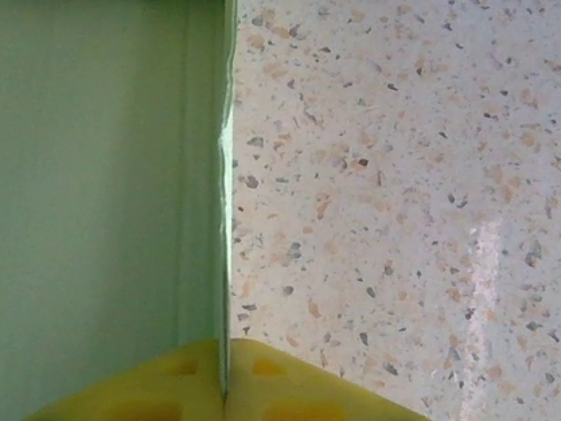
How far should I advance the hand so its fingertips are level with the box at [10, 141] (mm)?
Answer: 40
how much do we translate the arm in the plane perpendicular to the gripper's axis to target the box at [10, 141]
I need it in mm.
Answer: 49 left; 27 up
